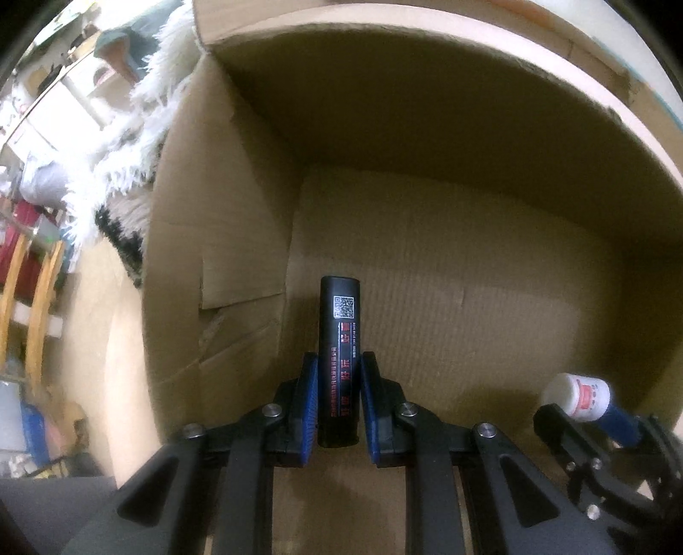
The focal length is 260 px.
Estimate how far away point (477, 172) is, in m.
0.11
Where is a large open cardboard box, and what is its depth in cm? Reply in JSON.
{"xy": [427, 141], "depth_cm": 9.4}
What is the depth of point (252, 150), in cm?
8.9
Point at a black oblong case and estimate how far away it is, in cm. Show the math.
Location: (340, 337)
Endpoints: (317, 361), (360, 361)
Size in pixels = 360 - 317 = 43 px
Actual size ≈ 1.9 cm
Distance = focal length * actual size / size in pixels = 260 * 1.9 / 43 = 11.5 cm
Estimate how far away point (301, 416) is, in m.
0.08
